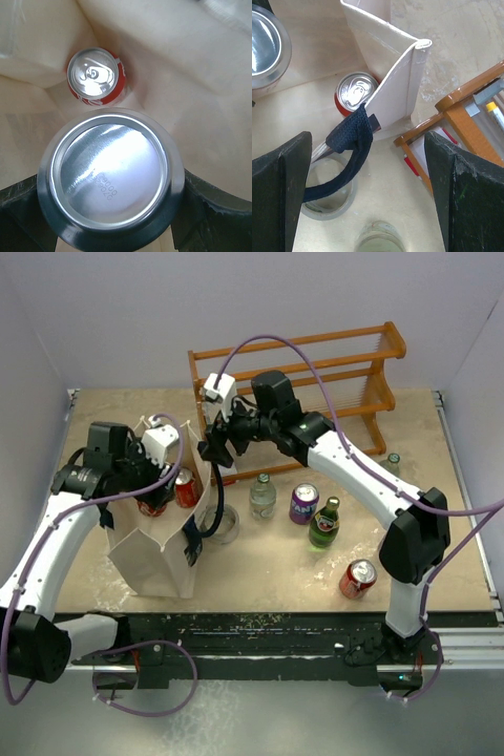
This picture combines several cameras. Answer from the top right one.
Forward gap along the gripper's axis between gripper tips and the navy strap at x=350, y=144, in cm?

1.1 centimeters

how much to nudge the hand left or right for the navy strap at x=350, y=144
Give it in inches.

left by 0.5 inches

